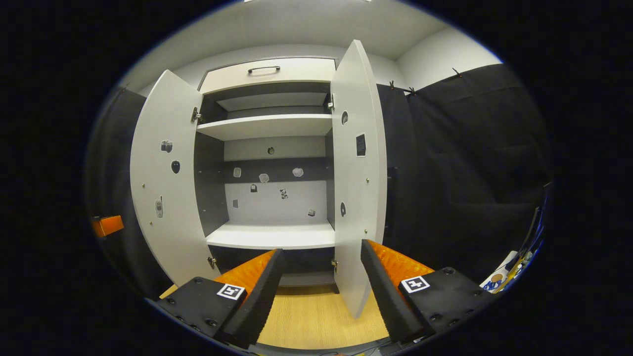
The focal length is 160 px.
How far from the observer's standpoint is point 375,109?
0.185m

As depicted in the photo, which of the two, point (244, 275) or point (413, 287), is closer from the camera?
point (413, 287)

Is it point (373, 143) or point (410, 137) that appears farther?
point (410, 137)

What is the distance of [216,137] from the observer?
505 mm

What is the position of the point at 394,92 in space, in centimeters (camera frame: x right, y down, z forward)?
(54.2, -71.3, 85.3)

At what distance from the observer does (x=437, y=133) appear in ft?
2.416

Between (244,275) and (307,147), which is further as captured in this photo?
(307,147)

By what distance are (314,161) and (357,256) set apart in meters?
0.531

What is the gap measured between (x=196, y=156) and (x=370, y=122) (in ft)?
1.688

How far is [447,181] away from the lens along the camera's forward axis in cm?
70.3

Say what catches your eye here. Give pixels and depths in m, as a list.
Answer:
- shoe cabinet [270,163]: 0.679 m

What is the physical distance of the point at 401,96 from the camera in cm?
86.3

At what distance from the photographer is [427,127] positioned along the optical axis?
800 mm

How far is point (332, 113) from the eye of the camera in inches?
16.40

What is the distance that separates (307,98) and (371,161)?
18.82 inches

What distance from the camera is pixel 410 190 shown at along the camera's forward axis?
0.900 meters

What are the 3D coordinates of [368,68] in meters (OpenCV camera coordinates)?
(0.082, -0.205, 0.182)

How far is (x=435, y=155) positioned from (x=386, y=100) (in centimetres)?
51.2
